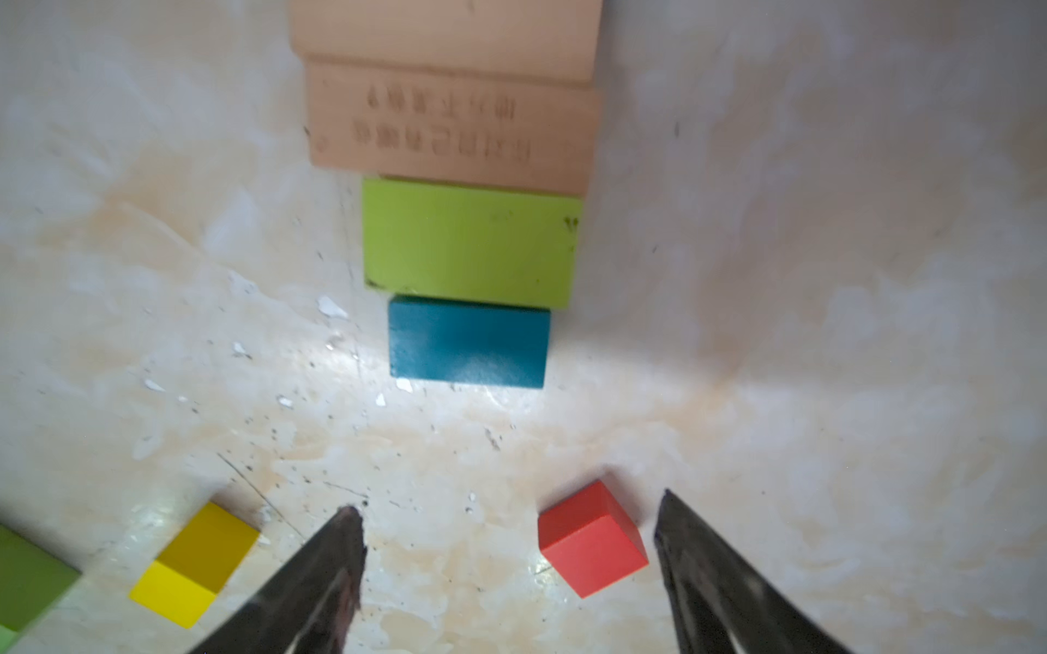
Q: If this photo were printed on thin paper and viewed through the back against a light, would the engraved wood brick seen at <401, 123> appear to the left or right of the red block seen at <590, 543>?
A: Right.
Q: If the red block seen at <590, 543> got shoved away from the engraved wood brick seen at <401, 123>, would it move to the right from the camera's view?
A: Yes.
